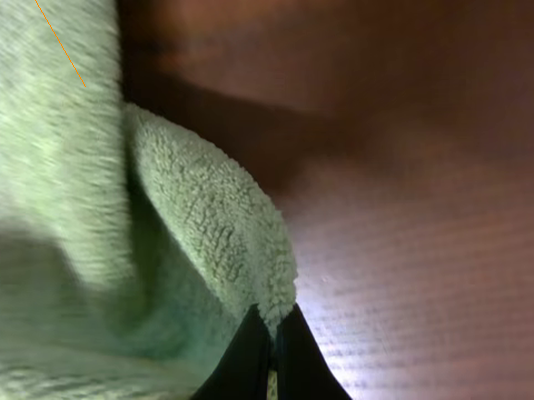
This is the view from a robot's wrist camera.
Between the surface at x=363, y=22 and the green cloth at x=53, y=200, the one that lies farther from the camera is the green cloth at x=53, y=200.
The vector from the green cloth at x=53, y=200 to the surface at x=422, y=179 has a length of 15.4 centimeters.
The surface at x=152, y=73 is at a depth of 15.1 centimeters.
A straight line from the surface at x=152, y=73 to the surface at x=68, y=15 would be 3.8 centimeters long.
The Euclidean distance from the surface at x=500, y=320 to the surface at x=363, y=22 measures 12.7 centimeters.
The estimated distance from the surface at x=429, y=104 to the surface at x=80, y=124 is 13.7 centimeters.
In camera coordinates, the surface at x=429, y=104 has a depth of 13.2 centimeters.
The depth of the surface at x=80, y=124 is 14.7 centimeters.
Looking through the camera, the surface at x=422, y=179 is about 13.7 centimeters away.
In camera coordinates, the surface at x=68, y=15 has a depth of 14.3 centimeters.
